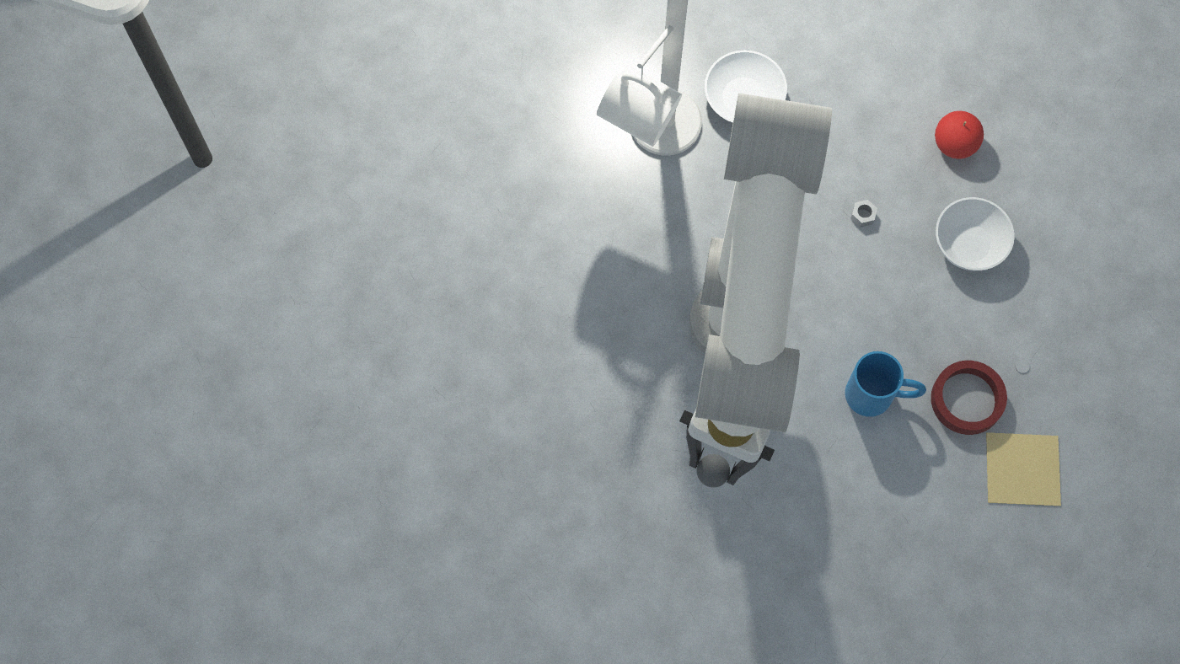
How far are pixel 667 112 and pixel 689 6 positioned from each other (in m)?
0.40

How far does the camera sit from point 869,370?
2399mm

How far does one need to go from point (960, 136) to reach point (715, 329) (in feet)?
1.47

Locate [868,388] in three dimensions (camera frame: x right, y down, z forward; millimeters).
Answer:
(381, 78, 2400)

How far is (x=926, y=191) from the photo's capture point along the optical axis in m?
2.50

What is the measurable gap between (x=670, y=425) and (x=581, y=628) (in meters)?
0.30

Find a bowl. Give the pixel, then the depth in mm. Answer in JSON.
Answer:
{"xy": [974, 233], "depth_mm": 2474}

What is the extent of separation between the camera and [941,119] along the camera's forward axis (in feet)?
8.16

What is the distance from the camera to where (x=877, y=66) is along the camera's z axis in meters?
2.56

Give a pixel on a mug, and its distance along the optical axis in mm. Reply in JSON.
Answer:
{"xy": [638, 104], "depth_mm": 2256}

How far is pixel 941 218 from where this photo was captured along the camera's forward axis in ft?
8.04

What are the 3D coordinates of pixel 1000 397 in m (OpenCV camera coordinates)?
(0.555, 0.088, 2.376)

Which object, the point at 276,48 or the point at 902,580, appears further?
the point at 276,48

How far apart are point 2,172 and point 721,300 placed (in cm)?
106.1

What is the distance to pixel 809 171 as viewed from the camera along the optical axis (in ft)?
5.69

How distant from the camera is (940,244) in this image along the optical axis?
7.976 feet

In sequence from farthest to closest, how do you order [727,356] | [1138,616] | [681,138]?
[681,138], [1138,616], [727,356]

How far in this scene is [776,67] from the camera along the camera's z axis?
2.52 meters
